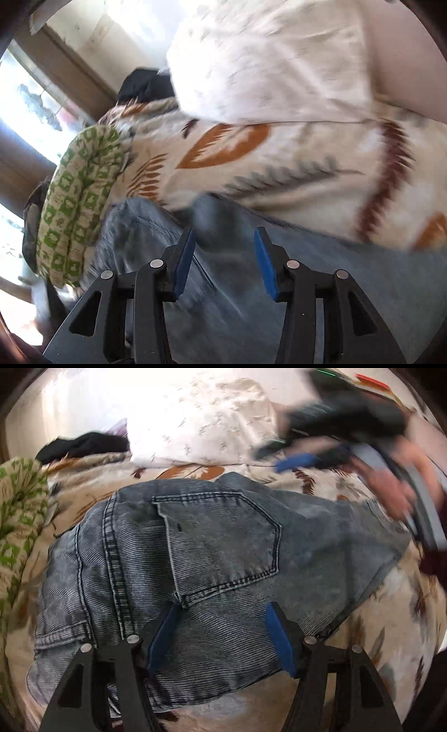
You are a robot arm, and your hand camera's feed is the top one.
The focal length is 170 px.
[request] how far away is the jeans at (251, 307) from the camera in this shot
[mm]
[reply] 137mm
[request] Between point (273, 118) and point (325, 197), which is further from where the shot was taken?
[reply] Point (273, 118)
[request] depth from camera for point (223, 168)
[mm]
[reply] 256mm
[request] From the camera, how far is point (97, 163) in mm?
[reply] 364mm
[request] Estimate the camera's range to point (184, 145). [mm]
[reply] 330mm
